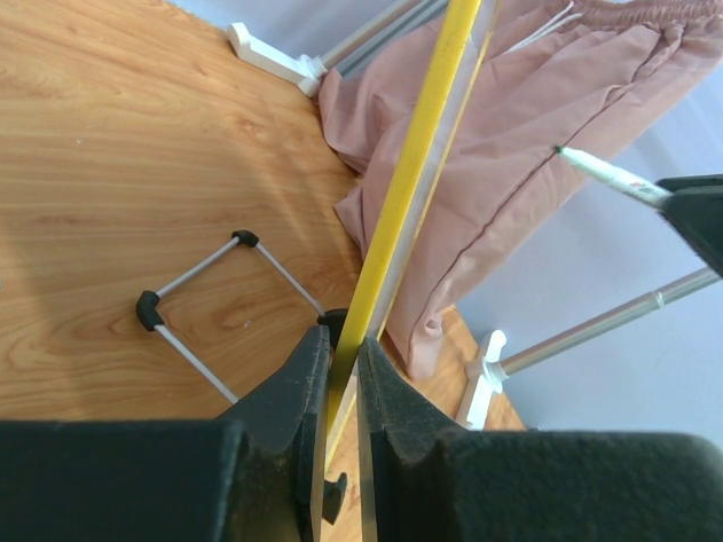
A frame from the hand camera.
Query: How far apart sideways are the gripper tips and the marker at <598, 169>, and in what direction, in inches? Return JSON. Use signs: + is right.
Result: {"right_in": 4.7}
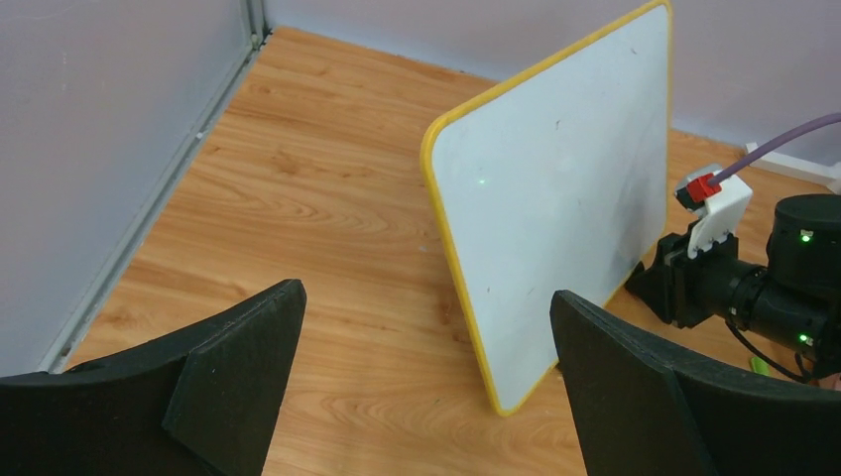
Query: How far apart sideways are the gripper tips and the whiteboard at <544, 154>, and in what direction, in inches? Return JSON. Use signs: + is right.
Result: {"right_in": 3.4}
